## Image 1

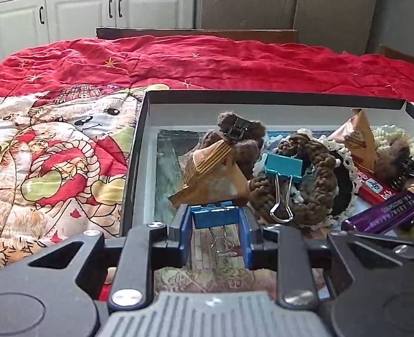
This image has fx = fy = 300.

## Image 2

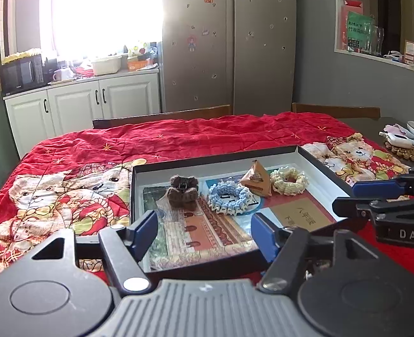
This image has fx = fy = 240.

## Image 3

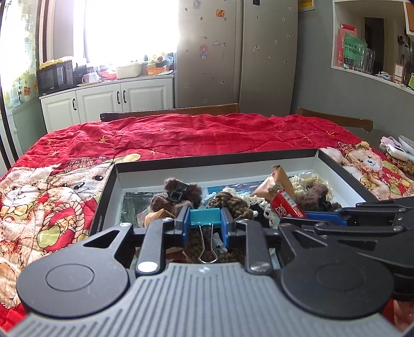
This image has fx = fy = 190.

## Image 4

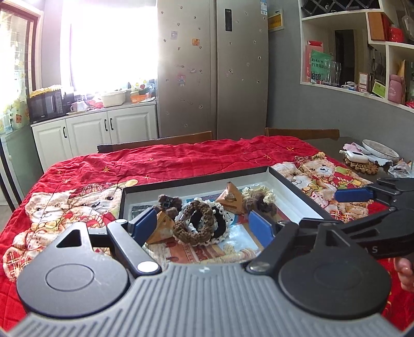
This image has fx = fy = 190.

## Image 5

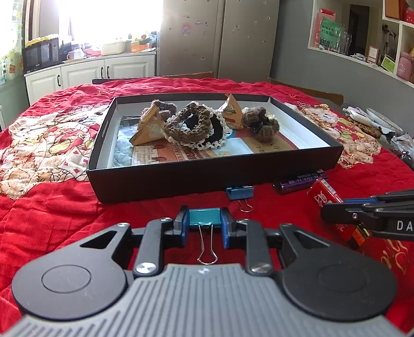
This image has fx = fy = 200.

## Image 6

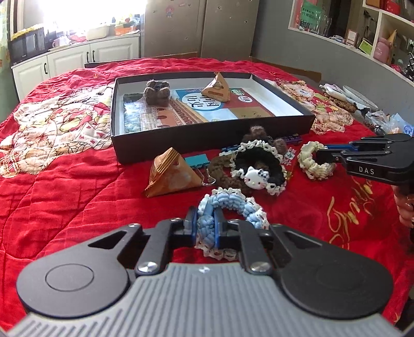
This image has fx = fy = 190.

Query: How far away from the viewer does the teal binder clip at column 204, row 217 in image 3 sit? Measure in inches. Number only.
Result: 5.4
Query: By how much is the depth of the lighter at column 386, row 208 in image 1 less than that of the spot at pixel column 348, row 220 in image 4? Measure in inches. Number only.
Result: 4.5
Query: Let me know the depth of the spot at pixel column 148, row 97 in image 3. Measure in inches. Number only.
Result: 60.0
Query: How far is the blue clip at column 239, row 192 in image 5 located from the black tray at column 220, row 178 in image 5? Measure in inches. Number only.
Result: 1.0
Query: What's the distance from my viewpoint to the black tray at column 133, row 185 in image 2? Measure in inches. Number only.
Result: 13.6
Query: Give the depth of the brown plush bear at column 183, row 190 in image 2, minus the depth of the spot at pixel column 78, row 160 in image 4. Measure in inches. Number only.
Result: -7.7
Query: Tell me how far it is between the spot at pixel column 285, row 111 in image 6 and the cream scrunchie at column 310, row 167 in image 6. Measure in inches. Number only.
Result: 6.7
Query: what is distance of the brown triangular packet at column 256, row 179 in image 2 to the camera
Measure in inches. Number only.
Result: 14.1
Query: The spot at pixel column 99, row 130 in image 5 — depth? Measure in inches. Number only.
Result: 8.1
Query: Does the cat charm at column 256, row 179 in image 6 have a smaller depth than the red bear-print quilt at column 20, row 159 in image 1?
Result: Yes.
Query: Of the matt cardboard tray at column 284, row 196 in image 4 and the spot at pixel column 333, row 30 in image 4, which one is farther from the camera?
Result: spot at pixel column 333, row 30 in image 4
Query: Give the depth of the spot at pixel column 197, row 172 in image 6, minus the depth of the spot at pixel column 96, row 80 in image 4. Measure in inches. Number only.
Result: -61.2
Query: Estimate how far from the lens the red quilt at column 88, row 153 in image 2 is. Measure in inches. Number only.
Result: 19.6
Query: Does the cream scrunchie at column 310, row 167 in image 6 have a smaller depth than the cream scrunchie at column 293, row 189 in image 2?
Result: Yes.
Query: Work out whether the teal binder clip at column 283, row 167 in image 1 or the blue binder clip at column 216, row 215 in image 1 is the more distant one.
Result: teal binder clip
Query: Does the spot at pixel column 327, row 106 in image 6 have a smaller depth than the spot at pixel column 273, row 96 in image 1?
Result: No.
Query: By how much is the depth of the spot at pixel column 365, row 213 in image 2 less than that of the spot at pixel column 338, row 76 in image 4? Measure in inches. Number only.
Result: 32.2
